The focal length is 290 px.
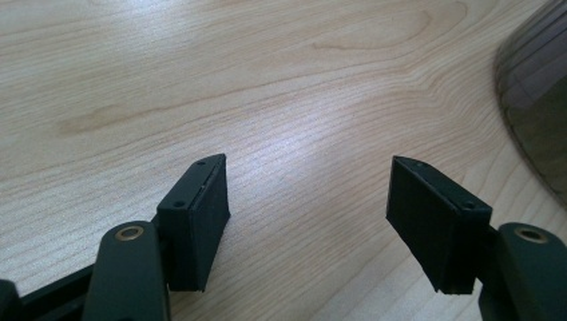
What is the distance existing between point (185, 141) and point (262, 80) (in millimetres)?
46

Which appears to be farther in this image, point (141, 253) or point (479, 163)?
point (479, 163)

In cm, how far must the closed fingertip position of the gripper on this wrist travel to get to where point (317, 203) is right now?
1.2

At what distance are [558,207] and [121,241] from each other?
204 millimetres

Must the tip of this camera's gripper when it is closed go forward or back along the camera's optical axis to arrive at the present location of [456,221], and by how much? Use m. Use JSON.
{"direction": "back", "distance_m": 0.047}

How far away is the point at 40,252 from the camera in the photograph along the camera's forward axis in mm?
88

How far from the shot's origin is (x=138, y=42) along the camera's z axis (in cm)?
12.4

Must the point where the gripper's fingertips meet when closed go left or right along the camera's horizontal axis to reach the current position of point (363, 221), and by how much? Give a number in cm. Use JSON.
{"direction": "right", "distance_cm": 2.4}

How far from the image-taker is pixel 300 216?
0.114 m

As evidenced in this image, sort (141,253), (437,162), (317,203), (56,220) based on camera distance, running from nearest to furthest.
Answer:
(141,253) → (56,220) → (317,203) → (437,162)

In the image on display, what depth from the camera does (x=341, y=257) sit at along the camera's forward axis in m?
0.112

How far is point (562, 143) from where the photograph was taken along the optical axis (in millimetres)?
147

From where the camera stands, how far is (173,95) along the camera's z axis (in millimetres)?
119

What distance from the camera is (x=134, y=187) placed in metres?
0.102

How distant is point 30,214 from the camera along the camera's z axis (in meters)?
0.090

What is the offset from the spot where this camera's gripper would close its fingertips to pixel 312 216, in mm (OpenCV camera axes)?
(2, 15, 2)

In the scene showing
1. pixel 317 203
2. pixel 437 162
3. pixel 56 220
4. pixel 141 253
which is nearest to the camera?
pixel 141 253

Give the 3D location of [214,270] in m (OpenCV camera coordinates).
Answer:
(-0.023, 0.038, 0.099)

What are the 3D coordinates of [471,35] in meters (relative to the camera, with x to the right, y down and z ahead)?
(0.128, -0.085, 0.196)

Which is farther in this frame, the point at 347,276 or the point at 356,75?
the point at 356,75

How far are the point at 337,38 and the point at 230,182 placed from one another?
4.01 inches

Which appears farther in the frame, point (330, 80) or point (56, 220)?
point (330, 80)

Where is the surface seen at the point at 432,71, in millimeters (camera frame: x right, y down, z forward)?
(88, -52, 170)

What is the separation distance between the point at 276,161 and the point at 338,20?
3.84 inches

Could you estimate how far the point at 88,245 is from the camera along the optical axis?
9.2 centimetres

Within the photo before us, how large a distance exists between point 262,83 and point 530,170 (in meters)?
0.154

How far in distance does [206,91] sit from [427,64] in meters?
0.129
